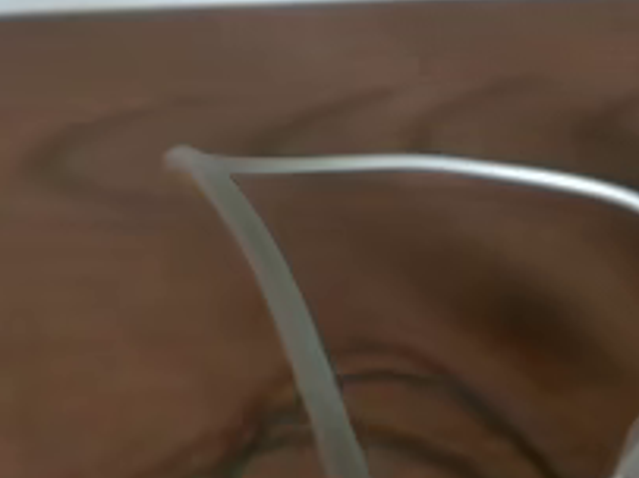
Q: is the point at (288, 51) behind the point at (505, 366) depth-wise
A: Yes.
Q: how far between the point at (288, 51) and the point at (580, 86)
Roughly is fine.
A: 7 inches.
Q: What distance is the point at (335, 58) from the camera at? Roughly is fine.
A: 24 inches.
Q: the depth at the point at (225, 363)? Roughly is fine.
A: 20 inches.
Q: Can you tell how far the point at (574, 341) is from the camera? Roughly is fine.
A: 21 inches.
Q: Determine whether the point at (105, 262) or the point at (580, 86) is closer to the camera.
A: The point at (105, 262).
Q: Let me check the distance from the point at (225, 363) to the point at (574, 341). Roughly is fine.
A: 7 inches.
